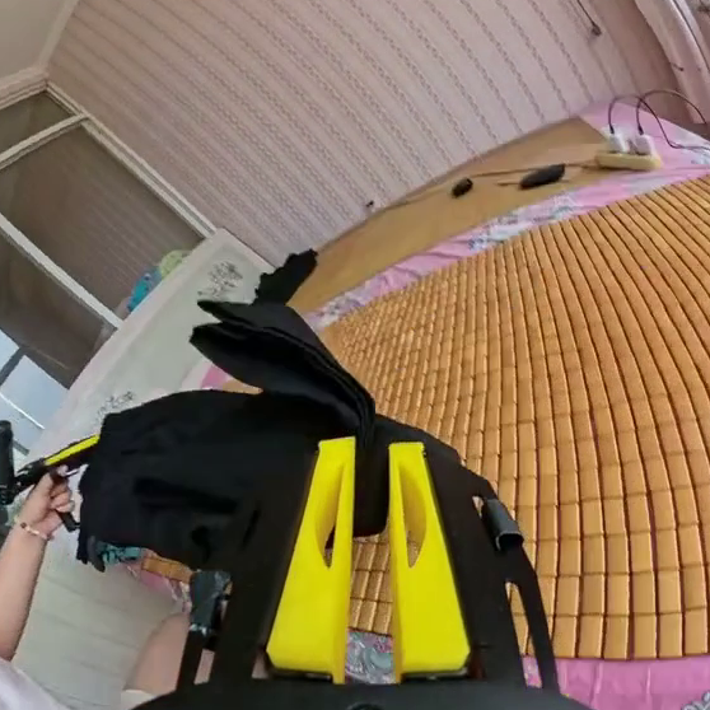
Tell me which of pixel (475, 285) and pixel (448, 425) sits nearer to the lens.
pixel (448, 425)
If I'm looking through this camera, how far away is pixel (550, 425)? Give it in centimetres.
43.7
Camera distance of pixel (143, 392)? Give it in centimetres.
166.9
